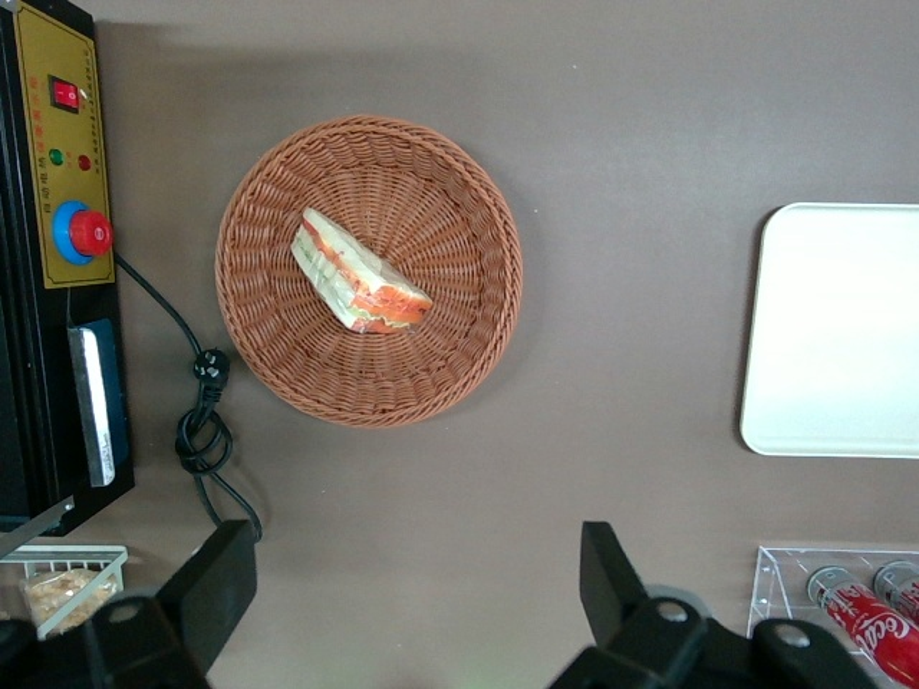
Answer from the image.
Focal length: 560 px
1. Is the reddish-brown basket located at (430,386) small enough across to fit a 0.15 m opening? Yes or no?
no
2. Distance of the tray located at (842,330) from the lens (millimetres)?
about 576 mm
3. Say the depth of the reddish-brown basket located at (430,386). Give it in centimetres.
about 56.1 cm
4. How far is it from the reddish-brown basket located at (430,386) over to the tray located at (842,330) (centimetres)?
about 43.2 cm
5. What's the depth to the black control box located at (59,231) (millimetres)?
about 484 mm
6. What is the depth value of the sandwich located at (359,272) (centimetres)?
about 46.3 cm
